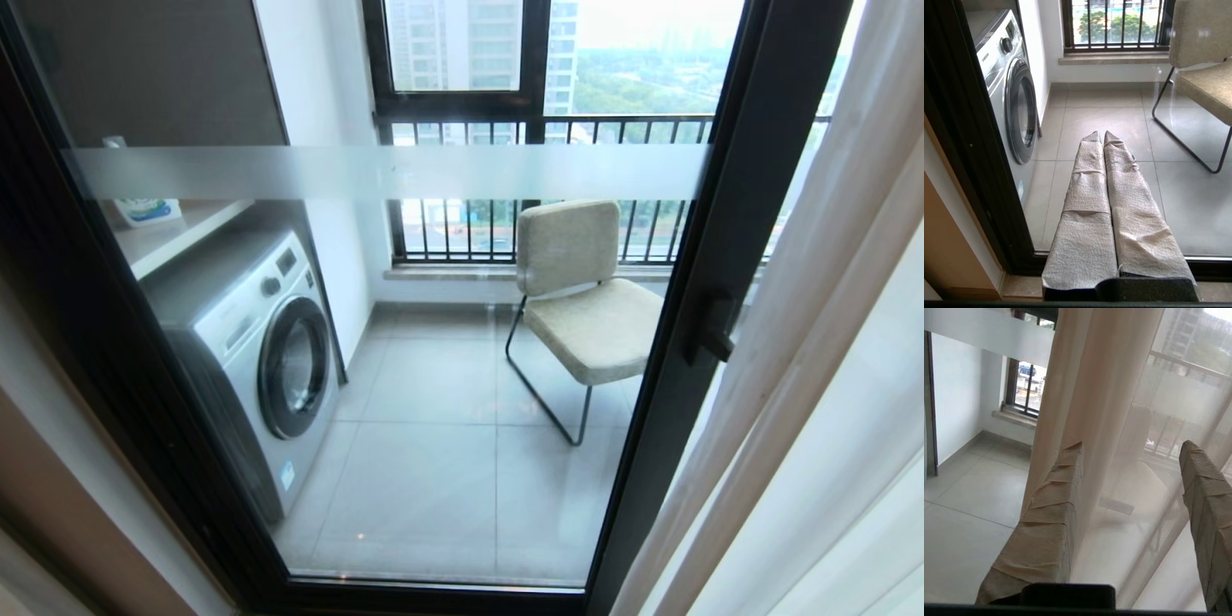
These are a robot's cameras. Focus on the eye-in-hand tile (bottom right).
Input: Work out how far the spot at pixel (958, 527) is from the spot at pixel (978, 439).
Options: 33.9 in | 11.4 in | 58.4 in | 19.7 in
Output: 33.9 in
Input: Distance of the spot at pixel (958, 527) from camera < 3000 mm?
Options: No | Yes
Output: Yes
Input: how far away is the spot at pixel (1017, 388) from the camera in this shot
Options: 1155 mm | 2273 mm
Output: 2273 mm
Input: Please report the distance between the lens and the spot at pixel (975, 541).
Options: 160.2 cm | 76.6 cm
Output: 160.2 cm
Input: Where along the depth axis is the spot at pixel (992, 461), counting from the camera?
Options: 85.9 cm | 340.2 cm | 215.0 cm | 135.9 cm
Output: 215.0 cm
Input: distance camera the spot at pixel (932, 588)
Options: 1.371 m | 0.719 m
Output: 1.371 m
